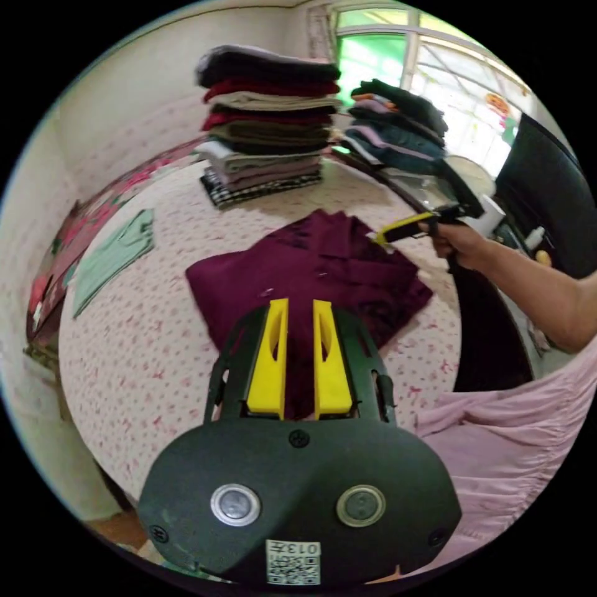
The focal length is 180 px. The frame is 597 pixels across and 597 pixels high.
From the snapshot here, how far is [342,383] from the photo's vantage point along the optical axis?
0.227 ft

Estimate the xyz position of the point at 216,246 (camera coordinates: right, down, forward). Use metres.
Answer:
(-0.173, -0.114, 0.327)

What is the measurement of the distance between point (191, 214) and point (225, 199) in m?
0.11

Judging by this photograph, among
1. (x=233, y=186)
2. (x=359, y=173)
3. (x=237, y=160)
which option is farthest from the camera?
(x=359, y=173)

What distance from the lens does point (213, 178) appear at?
14.95 inches

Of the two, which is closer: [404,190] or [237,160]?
[237,160]

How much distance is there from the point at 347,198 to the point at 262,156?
0.25 meters

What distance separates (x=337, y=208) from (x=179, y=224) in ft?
1.36

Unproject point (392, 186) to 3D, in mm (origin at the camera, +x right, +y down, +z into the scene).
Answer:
(317, -398, 476)

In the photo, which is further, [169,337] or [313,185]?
[313,185]

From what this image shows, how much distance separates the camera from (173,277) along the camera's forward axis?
0.29 m

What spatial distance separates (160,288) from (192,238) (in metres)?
0.14

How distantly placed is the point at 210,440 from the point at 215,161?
20.86 inches

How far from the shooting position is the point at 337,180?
1.596ft

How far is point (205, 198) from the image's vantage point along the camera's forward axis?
417 millimetres

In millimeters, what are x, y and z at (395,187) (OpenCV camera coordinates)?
(323, -391, 472)

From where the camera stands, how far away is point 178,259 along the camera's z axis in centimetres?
31.0

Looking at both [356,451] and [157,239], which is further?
[157,239]

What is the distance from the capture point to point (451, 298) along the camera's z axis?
29.4cm

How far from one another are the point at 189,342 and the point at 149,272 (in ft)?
0.69

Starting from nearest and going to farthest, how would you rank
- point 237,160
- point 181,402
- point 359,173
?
point 181,402 → point 237,160 → point 359,173

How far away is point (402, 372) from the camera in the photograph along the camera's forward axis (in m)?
0.23

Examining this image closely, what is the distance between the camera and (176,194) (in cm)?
44.4
